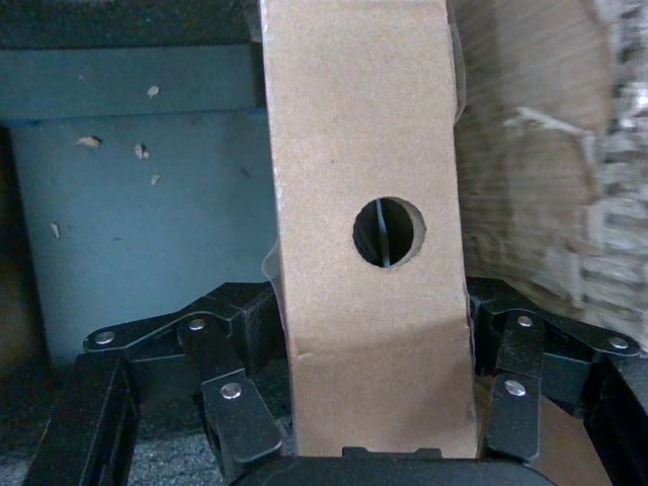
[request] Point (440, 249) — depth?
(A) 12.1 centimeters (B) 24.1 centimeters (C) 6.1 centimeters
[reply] A
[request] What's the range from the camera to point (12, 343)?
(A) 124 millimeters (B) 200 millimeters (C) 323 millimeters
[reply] C
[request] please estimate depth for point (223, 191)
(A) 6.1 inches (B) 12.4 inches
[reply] B
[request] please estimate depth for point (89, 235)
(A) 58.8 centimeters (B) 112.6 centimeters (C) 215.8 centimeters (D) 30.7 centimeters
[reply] D
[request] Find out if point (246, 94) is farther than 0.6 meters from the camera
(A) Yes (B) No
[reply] B
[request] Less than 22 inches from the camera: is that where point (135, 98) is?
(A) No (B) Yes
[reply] B
